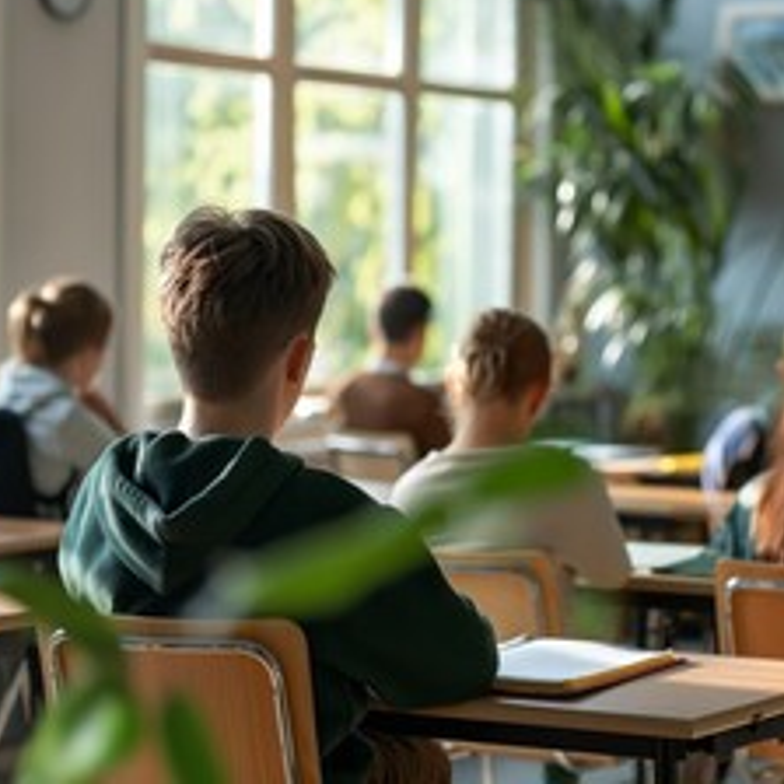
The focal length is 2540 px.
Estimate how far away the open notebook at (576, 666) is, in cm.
309.2
